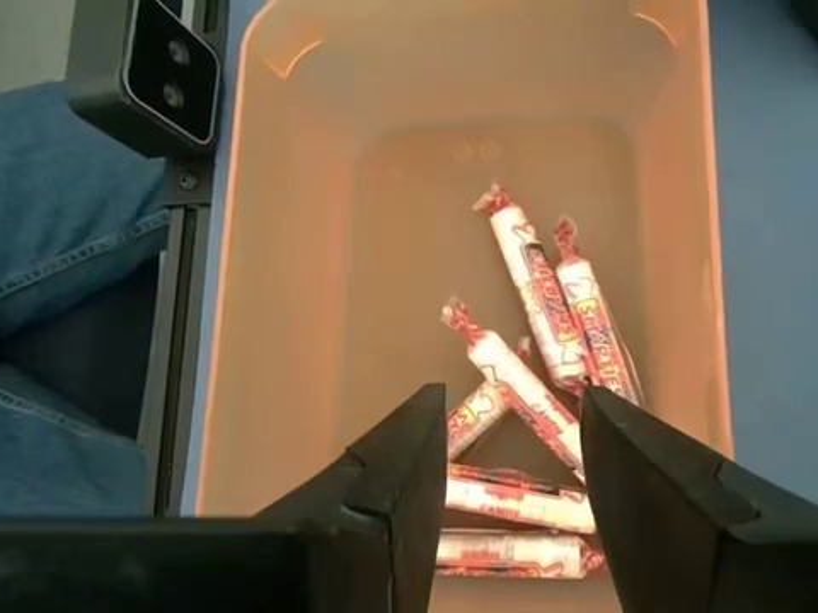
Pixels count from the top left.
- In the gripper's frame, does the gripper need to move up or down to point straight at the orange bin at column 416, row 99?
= up
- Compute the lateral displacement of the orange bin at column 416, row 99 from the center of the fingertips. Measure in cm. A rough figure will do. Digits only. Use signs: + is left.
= 3
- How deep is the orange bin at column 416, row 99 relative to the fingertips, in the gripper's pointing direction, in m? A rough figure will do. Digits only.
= 0.12
